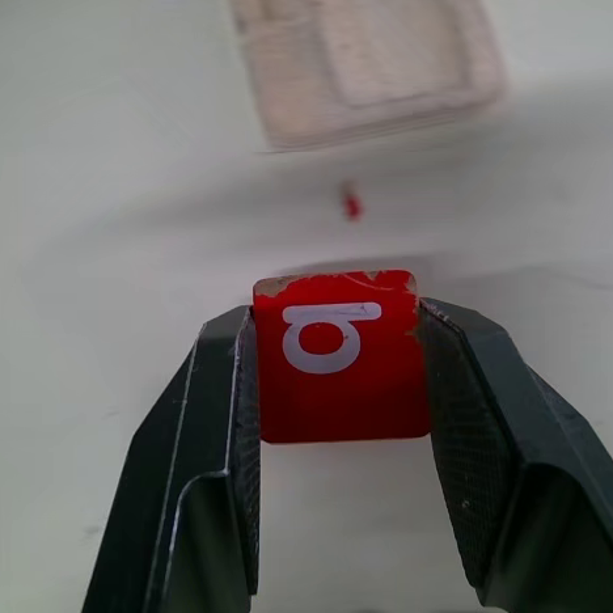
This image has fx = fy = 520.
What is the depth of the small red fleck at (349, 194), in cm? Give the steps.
Physical span: about 1.0 cm
Edges: (346, 180), (356, 220)
Apparent span = sqrt((356 - 346)^2 + (220 - 180)^2) = 41 px
Depth = focal length * physical span / apparent span = 520 * 1.0 / 41 = 12.7 cm
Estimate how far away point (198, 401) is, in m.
0.07
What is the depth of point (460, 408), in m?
0.07
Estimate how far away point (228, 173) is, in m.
0.13
